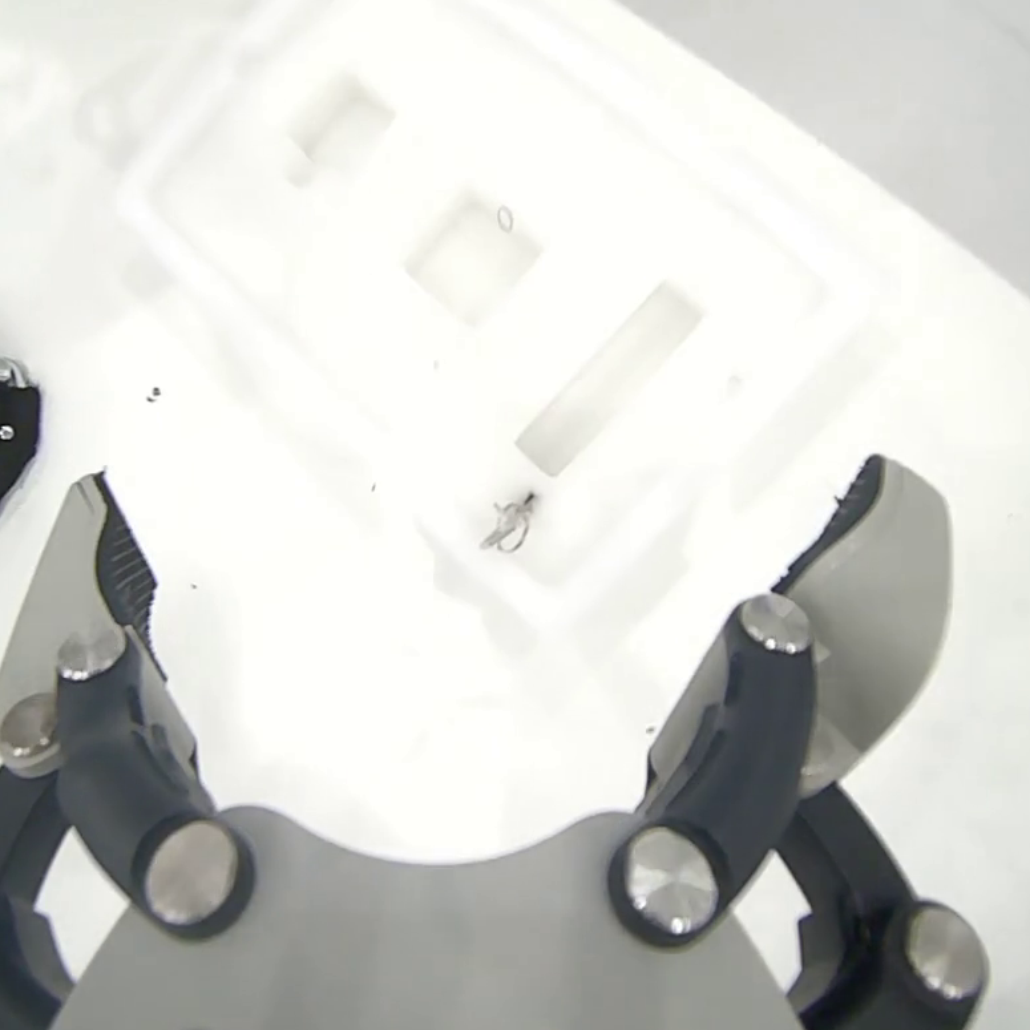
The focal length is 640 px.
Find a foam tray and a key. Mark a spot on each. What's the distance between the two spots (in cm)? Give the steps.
Foam tray: at (686, 201), depth ≈ 27.4 cm
Key: at (508, 525), depth ≈ 27.7 cm
Offset in the image plane ≈ 16.2 cm
Depth offset = 27.7 − 27.4 = 0.3 cm
Distance = √(offset in the image plane² + depth offset²) = √(16.2² + 0.3²) = 16.2 cm
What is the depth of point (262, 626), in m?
0.328
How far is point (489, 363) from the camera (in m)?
0.284
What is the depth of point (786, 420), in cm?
28.5
